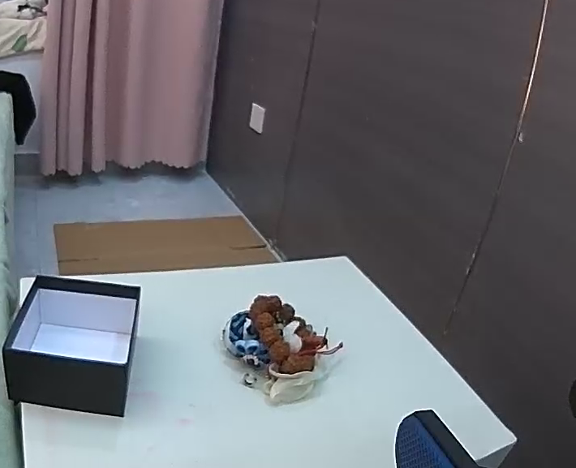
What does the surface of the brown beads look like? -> The brown beads have a rough, bumpy surface.
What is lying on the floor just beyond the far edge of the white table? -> A flat piece of brown cardboard
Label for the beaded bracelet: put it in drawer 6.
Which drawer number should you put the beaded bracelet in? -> Drawer 6
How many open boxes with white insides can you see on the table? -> One
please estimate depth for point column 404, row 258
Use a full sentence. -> The image puts point column 404, row 258 at a depth of 109.5 cm.
